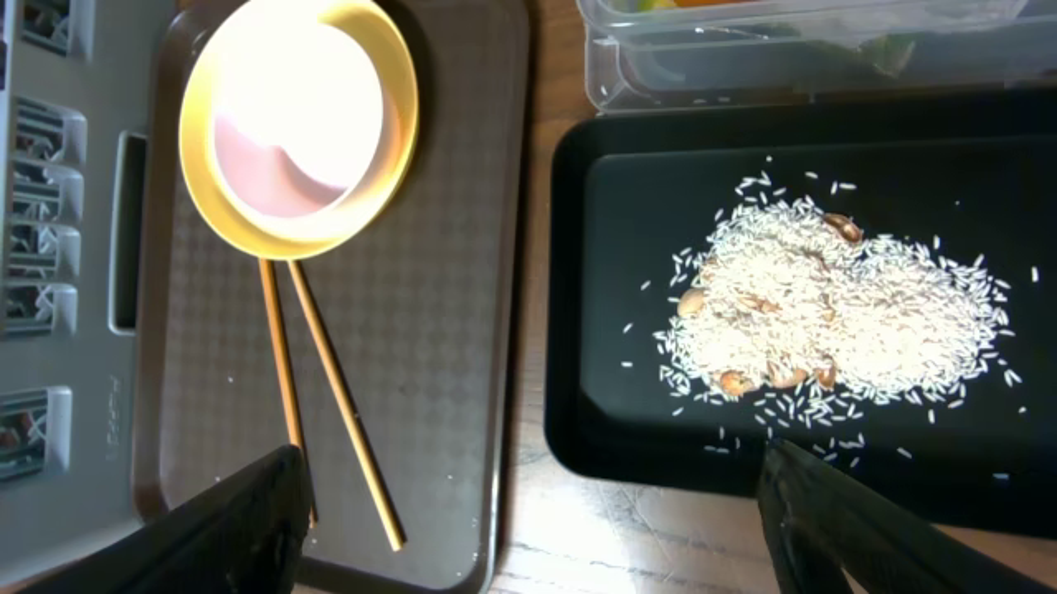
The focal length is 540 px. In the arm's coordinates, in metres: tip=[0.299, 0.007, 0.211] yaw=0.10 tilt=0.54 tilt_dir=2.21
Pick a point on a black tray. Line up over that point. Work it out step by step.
Black tray: at (948, 159)
Going straight down, the gripper lands at: (639, 368)
Gap right in the image ≈ 0.150 m
Gap up in the image ≈ 0.109 m
Image right, in the arm's axes = (cos(yaw), sin(yaw)) = (cos(0.10), sin(0.10)) = (0.995, 0.100)
Image up, in the arm's axes = (-sin(yaw), cos(yaw)) = (-0.100, 0.995)
Move = gap right × image right + gap up × image up = 0.150 × (0.995, 0.100) + 0.109 × (-0.100, 0.995) = (0.138, 0.123) m
Goal = tip + move = (0.299, 0.007) + (0.138, 0.123) = (0.437, 0.130) m
Length of the move = √(0.138² + 0.123²) = 0.185 m
Lined up already (within 0.02 m)? 0.185 ≥ 0.02, so no
